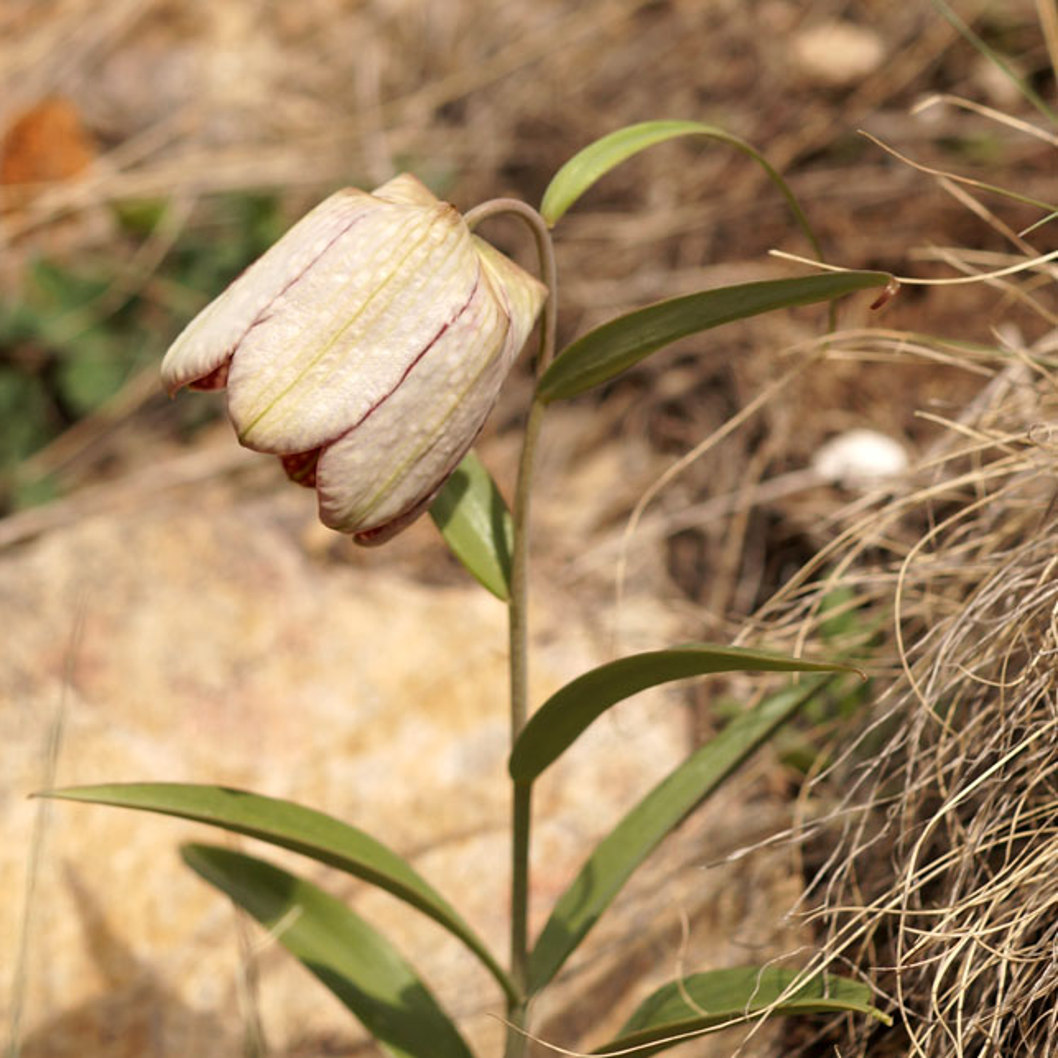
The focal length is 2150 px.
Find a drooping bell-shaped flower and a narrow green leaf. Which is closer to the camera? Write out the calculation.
Drooping bell-shaped flower: pixel (364, 349), depth ~ 25.6 cm
Narrow green leaf: pixel (300, 839), depth ~ 28.5 cm
Compare the depths: 25.6 < 28.5
Closer: drooping bell-shaped flower
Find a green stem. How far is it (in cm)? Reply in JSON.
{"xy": [515, 701], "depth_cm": 29.2}
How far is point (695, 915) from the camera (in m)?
0.36
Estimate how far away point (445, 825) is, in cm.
41.5
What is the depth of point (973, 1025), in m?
0.28
